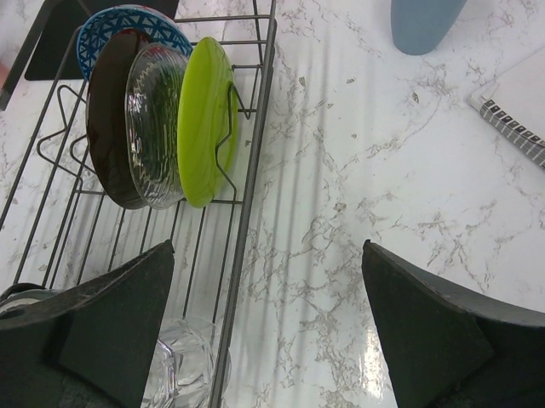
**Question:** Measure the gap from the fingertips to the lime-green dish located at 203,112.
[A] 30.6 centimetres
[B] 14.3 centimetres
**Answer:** B

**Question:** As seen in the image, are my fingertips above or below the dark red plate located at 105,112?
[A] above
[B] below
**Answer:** B

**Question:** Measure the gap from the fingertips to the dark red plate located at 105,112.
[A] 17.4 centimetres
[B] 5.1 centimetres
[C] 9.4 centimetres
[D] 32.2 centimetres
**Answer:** A

